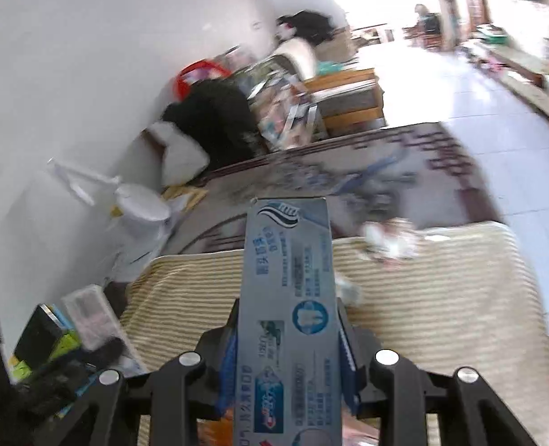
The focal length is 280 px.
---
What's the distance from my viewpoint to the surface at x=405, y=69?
297.4 cm
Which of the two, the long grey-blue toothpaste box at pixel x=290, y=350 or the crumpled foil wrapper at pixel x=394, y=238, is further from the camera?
the crumpled foil wrapper
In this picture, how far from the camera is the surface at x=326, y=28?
266.7 cm
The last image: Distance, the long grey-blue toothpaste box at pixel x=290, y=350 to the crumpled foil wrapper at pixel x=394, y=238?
28.2 cm
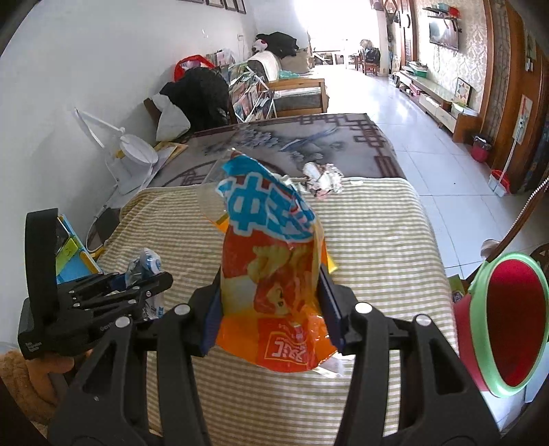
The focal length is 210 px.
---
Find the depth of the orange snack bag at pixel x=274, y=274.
9.5 cm
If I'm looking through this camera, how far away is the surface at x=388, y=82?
311.9 cm
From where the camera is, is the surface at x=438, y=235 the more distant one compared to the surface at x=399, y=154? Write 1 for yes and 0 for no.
0
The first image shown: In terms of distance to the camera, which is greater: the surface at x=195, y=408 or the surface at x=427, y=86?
the surface at x=427, y=86
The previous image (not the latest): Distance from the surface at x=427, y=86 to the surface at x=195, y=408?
331.7 cm
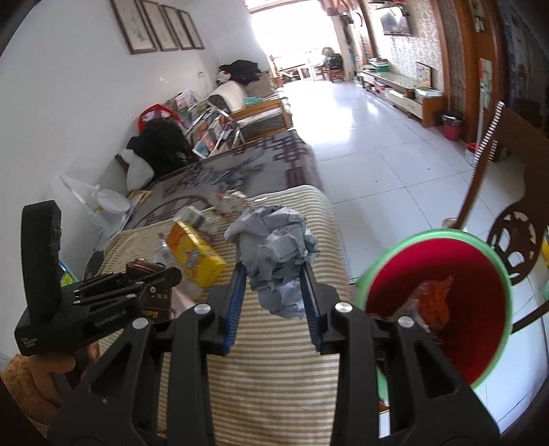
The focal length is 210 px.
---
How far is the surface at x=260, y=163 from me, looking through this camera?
63.7 cm
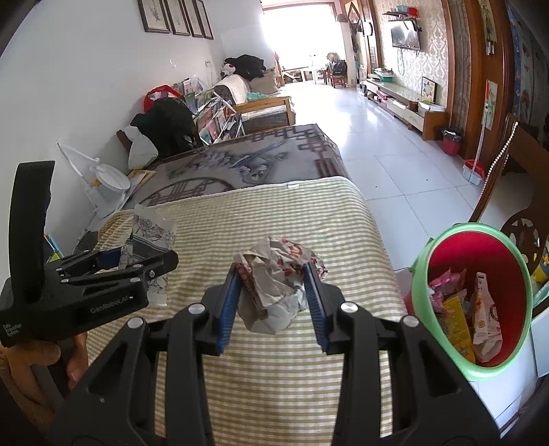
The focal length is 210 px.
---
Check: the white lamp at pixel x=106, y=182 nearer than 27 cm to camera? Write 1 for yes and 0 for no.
0
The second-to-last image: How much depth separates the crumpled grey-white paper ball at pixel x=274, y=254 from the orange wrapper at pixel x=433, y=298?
15.3 cm
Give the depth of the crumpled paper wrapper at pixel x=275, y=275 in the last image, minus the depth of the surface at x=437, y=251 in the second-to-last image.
-12.5 cm
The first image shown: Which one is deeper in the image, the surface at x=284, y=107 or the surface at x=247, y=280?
the surface at x=284, y=107
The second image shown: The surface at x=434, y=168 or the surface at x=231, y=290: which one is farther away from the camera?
the surface at x=434, y=168
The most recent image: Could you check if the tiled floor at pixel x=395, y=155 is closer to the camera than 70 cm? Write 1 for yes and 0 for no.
0
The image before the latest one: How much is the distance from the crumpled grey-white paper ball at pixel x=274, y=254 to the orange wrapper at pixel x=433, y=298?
33.9 cm
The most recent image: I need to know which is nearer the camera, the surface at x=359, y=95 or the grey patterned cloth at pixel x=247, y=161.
the grey patterned cloth at pixel x=247, y=161
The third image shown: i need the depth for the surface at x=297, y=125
262.5 cm
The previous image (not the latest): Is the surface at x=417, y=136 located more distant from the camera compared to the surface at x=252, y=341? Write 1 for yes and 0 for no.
1
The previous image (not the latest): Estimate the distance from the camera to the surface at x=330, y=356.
22.3 cm
